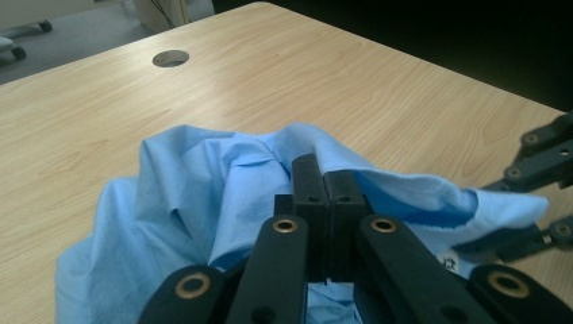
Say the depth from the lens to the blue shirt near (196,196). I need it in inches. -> Approximately 6.3 in.
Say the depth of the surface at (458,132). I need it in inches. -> Approximately 12.1 in.
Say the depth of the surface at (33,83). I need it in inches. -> Approximately 14.0 in.
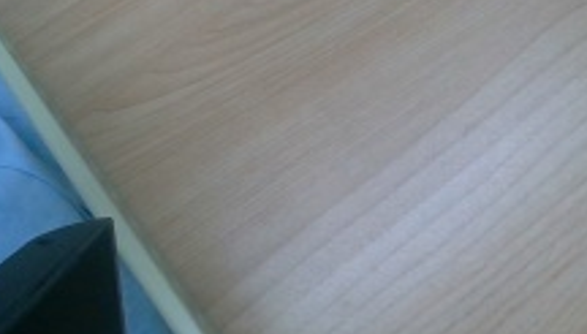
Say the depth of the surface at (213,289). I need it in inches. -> Approximately 9.0 in.
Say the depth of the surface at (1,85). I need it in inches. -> Approximately 8.7 in.
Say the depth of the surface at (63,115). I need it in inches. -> Approximately 10.5 in.
